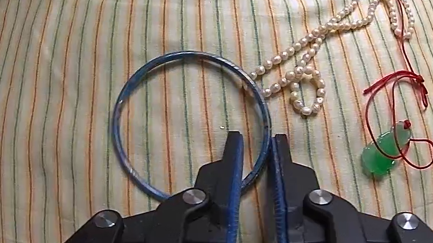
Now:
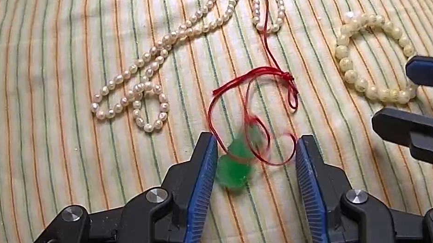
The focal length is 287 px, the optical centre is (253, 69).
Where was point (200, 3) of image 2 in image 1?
[345, 1]
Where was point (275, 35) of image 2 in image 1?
[408, 41]
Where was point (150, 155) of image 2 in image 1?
[305, 139]
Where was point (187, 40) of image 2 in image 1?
[337, 33]
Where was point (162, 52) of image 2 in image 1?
[317, 40]
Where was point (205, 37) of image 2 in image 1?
[352, 33]
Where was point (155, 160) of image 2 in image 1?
[309, 143]
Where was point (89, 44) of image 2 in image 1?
[239, 20]
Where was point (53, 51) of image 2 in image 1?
[194, 20]
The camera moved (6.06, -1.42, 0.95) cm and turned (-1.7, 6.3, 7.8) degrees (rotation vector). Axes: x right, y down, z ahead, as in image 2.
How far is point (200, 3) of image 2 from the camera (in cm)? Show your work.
Same point in image 1: (345, 1)
Lens distortion: too large to triangulate
Depth by eye: about 15.6 cm
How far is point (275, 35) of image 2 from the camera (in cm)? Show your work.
Same point in image 1: (408, 41)
Lens distortion: too large to triangulate
Depth by eye: about 15.4 cm
